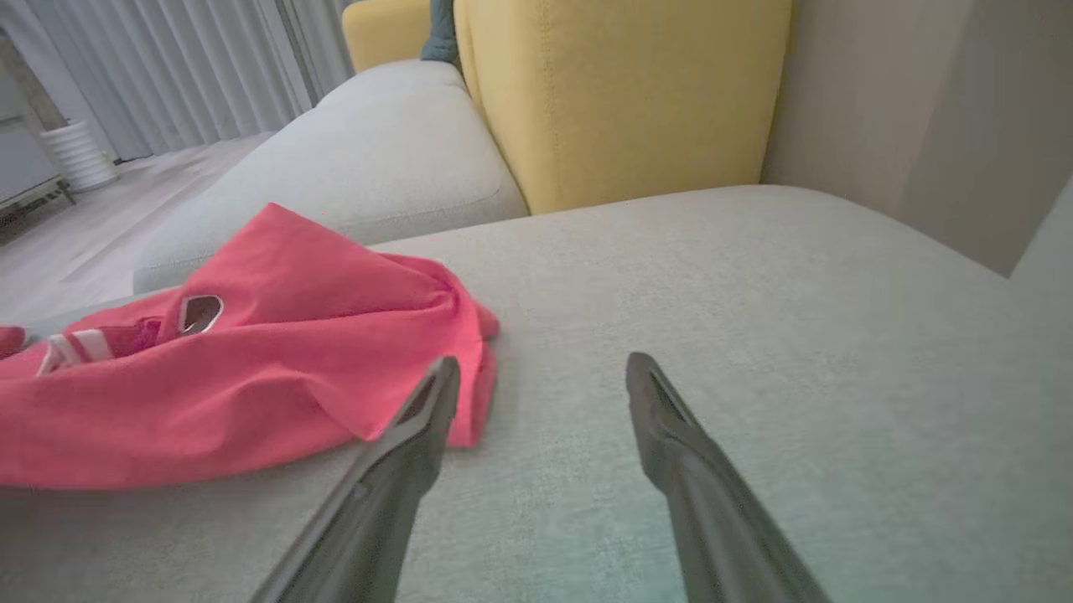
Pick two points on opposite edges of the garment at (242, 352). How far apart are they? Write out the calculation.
Actual size ≈ 10.7 cm
Endpoints: (228, 241), (257, 469)
Size in pixels = √((257 - 228)² + (469 - 241)²) = 230 px
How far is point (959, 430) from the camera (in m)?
0.172
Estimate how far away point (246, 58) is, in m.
2.859
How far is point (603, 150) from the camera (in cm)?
48.7
